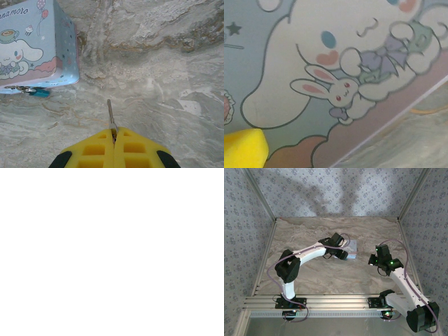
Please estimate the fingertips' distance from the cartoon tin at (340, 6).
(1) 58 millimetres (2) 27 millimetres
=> (1) 58 millimetres
